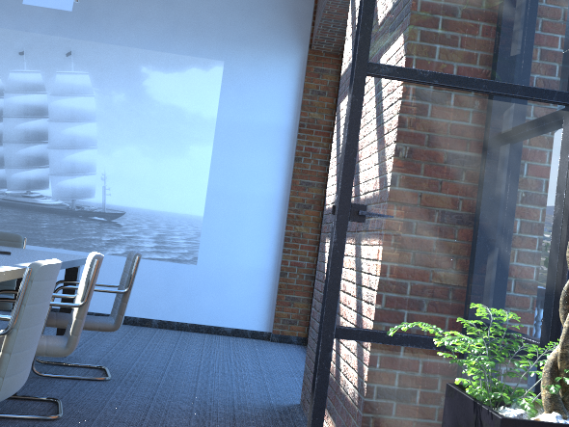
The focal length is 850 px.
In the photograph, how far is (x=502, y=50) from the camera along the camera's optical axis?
107 inches

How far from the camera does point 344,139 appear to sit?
266 centimetres

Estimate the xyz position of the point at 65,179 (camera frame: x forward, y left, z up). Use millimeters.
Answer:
(9681, 2444, 380)

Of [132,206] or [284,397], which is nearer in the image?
[284,397]

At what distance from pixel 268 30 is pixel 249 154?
147 cm

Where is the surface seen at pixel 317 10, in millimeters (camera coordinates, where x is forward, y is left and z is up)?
(9634, -378, 2308)

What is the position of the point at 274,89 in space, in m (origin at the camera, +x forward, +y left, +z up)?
(9.87, 0.11, 1.44)

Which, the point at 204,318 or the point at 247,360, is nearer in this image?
the point at 247,360

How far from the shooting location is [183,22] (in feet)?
32.2

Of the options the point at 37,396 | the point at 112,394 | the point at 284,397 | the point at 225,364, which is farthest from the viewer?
the point at 225,364

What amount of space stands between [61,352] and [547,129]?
3073 millimetres

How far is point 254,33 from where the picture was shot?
987 centimetres

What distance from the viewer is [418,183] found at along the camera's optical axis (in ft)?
8.83

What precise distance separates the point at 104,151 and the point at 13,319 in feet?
21.5

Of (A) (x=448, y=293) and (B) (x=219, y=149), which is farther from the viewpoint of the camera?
(B) (x=219, y=149)

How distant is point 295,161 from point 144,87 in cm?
191

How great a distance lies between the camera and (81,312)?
4.78 m

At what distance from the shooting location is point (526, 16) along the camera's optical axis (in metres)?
2.73

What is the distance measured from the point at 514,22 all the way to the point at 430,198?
2.09 ft

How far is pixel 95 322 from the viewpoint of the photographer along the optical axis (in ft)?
20.1

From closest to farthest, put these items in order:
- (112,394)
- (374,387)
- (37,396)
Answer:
(374,387) < (37,396) < (112,394)

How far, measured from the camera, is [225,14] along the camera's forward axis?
986 centimetres

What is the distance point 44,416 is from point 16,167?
5435mm
